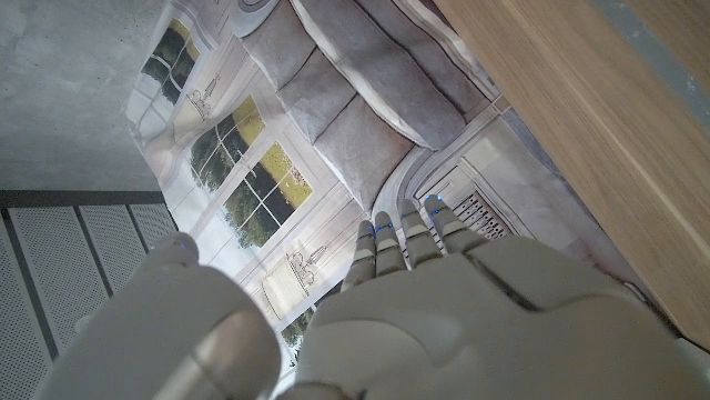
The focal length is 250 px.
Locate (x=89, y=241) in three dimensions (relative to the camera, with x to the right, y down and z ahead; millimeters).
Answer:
(-1198, 143, 1132)

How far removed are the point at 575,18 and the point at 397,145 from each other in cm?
30.2

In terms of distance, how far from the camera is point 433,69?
18.99 inches

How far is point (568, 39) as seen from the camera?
0.808 feet

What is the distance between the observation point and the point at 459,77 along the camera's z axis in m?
0.468

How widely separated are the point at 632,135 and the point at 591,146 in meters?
0.068

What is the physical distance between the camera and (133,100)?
32.11 inches

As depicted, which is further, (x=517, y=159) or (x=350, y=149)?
(x=350, y=149)

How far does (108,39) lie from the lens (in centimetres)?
78.1

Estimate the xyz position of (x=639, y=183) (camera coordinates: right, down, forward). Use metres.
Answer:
(0.322, -0.024, 0.275)

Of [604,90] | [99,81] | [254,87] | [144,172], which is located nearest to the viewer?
[604,90]

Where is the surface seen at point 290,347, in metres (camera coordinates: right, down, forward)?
(-0.146, 0.309, 0.596)

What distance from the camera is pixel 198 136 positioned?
698mm

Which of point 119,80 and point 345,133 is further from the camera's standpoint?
point 119,80

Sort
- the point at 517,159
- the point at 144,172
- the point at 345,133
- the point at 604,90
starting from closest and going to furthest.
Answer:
the point at 604,90, the point at 517,159, the point at 345,133, the point at 144,172

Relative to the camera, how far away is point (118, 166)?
121.0 cm

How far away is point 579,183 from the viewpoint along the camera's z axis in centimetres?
38.5

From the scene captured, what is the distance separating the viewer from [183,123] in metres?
0.760

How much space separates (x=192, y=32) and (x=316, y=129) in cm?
50.3

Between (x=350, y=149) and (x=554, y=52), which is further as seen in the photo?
(x=350, y=149)

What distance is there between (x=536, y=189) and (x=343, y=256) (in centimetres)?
38.6

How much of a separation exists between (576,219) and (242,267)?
28.32 inches

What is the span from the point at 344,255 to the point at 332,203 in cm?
10.9
